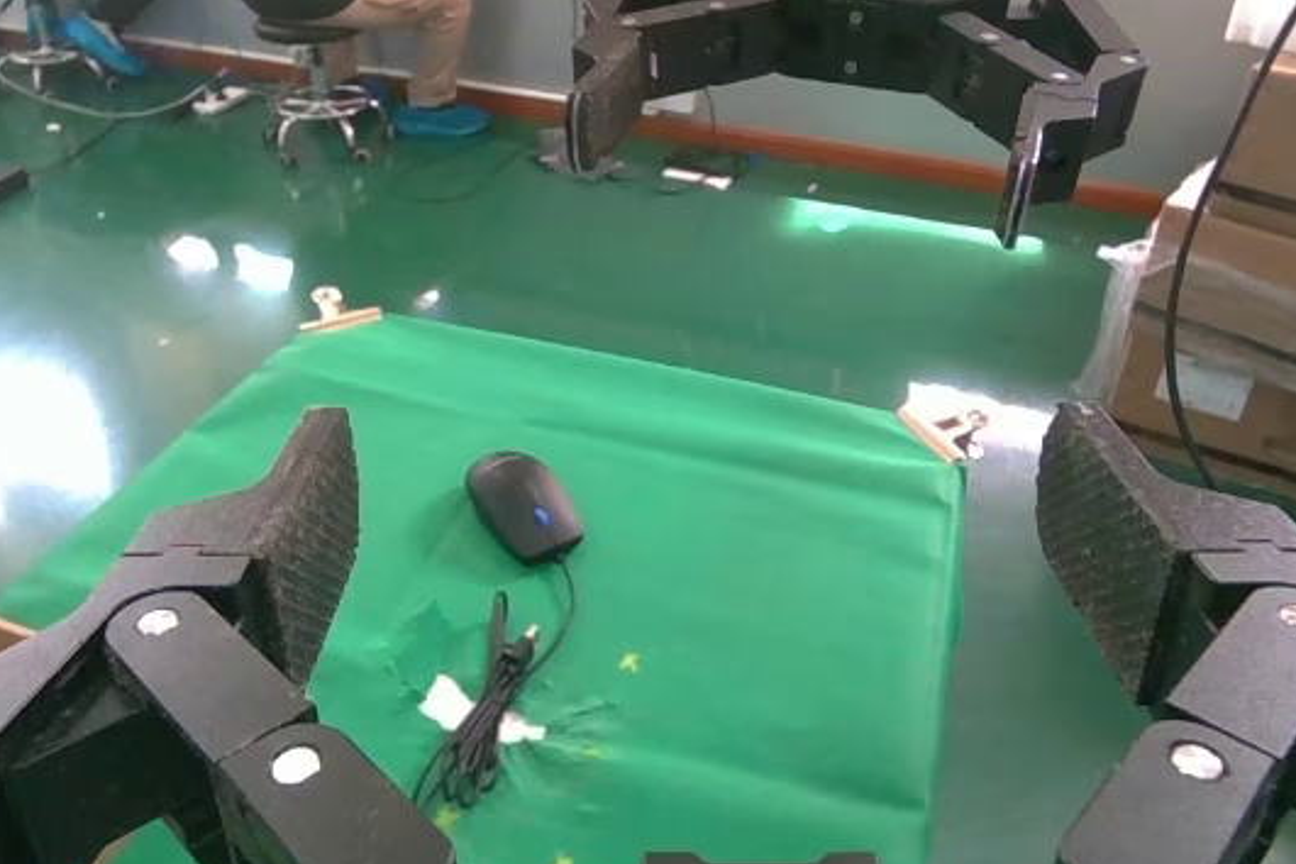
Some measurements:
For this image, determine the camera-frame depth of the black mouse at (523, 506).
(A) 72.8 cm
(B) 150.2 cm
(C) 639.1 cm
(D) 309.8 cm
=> A
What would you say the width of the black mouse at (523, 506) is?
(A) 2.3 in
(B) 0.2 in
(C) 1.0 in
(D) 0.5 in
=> A
